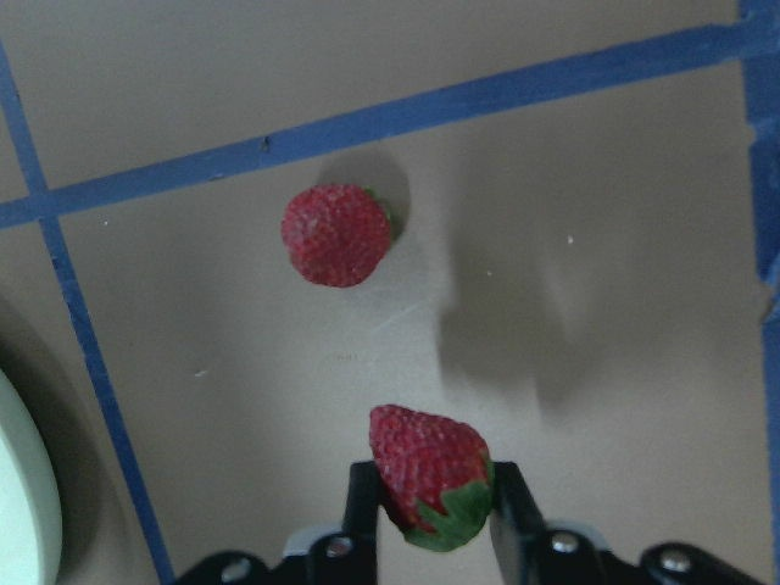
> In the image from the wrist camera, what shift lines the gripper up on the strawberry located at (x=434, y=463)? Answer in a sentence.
In the plane at right angles to the fingers, the tool must move to align with the strawberry located at (x=434, y=463) by 0.1 centimeters to the left and 1.7 centimeters up.
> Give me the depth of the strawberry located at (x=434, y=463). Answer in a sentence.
The distance between the camera and the strawberry located at (x=434, y=463) comes out to 14.1 centimeters.
